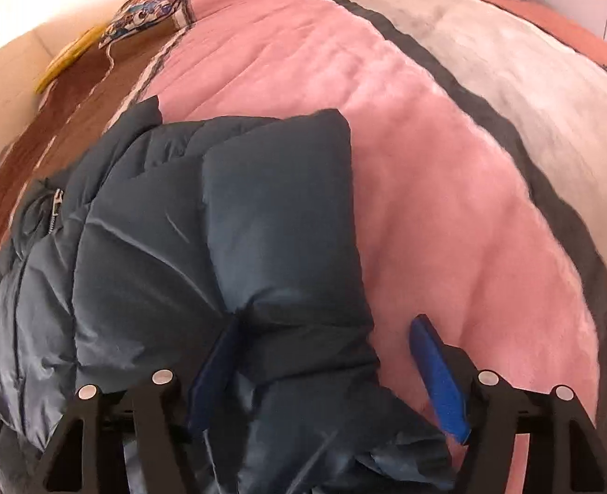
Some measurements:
Query: In three-dimensional space, how far apart are the surface at 263,348 and the surface at 298,346 in millimetres? No need to be exact.
Result: 13
Query: Of the two, the surface at 123,152 and the surface at 298,474, which one is farther back?
Result: surface at 123,152
Query: Estimate the camera's range to the surface at 298,346. I need it in millimetres. No need to be exact.
Result: 92
